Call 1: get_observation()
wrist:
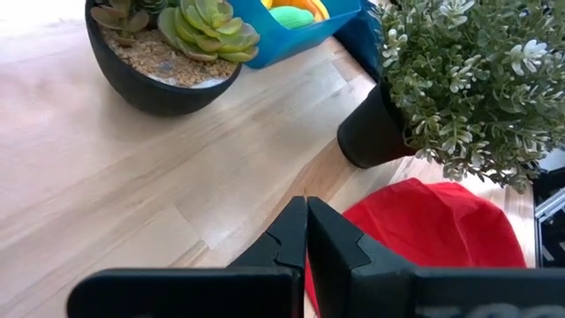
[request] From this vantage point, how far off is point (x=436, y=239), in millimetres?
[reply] About 337 mm.
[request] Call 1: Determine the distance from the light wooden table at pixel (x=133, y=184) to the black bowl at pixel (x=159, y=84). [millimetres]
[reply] About 71 mm.
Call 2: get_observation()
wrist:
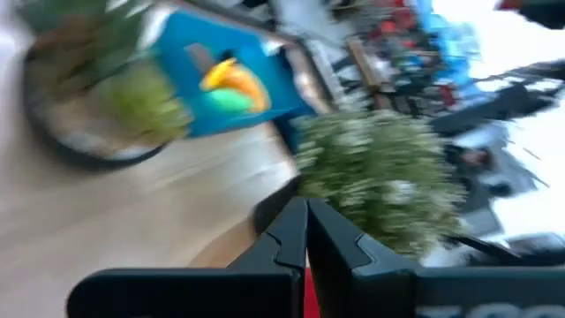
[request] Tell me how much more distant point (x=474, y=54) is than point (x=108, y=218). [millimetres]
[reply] About 2592 mm.
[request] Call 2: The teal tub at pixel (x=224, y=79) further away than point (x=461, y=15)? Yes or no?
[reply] No.
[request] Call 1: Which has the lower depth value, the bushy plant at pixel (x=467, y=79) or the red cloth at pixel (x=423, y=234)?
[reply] The bushy plant.
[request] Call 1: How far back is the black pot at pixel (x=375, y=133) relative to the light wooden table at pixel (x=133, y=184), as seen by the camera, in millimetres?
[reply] About 92 mm.
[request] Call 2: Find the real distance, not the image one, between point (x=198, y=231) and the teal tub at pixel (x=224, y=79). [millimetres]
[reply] About 195 mm.
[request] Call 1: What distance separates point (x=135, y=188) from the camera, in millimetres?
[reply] About 192 mm.
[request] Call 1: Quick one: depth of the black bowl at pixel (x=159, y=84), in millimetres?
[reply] About 173 mm.
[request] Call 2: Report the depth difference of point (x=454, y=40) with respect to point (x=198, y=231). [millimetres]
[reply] About 2619 mm.
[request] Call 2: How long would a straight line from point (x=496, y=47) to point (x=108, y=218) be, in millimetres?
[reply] About 3517 mm.
